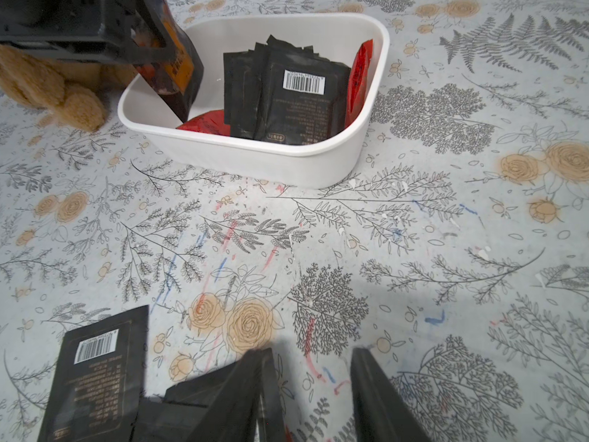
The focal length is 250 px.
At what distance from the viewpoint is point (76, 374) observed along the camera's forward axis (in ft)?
0.679

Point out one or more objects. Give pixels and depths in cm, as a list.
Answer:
- storage box [247, 159]: 21.0 cm

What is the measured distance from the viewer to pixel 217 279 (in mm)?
216

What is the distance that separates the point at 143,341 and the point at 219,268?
0.256ft

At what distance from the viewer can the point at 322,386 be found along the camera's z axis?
0.539 ft

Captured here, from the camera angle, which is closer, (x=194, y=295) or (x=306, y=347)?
(x=306, y=347)

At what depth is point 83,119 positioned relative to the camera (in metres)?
0.341

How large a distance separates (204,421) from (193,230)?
202mm

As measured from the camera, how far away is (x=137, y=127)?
0.225m

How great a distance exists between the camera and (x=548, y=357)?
14.3cm

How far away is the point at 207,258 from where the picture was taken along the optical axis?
8.96 inches

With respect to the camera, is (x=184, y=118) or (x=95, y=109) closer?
(x=184, y=118)

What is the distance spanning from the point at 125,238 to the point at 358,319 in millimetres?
237

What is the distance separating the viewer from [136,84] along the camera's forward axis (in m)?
0.262

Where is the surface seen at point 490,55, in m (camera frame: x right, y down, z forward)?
(0.216, -0.169, 0.261)

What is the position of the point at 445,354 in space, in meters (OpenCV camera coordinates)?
(0.099, 0.081, 0.156)

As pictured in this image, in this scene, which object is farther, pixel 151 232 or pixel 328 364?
pixel 151 232

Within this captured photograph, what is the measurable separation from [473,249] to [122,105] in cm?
32.9
